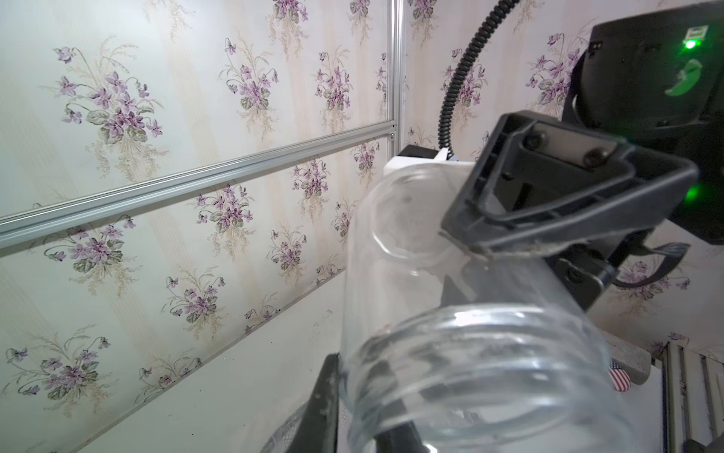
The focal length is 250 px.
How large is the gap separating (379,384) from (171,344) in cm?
65.9

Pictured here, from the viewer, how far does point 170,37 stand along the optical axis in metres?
0.428

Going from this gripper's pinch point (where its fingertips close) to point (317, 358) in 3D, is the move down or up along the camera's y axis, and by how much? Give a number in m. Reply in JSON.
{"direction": "down", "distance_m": 0.232}

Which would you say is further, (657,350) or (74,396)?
(657,350)

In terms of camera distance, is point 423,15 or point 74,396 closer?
point 74,396

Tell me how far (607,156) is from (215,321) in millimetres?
709

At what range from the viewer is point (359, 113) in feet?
2.474

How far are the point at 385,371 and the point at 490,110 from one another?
734 mm

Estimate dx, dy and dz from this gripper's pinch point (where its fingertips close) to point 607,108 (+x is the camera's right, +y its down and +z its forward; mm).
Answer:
(139, -110, 46)

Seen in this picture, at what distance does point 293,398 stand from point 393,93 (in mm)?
797

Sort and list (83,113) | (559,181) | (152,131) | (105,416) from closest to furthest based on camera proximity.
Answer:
(559,181), (83,113), (152,131), (105,416)

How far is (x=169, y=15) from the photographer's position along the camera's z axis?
1.378 feet

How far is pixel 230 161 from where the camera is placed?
51.0cm

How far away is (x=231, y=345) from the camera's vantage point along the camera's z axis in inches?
25.15

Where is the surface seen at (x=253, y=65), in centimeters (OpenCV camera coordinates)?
(-21.7, -30.7, 52.9)

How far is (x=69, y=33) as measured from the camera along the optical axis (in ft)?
1.157

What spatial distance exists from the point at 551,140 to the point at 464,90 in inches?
26.65

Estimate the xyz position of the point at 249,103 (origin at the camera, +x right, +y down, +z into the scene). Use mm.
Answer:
(-231, -239, 541)

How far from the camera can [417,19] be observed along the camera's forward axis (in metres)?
0.696

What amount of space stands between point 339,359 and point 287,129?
2.001 feet

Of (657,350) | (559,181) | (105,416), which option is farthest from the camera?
(657,350)

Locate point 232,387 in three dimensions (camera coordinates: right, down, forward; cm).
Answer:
(-25.8, 31.8, 52.4)

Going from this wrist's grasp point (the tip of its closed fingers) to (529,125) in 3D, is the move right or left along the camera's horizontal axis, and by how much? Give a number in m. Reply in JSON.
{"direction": "right", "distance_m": 0.073}

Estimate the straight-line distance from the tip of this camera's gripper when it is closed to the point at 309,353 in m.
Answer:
0.547

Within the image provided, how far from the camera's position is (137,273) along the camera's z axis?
478 mm

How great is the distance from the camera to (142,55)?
0.409 metres

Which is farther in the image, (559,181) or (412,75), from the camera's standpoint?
(412,75)
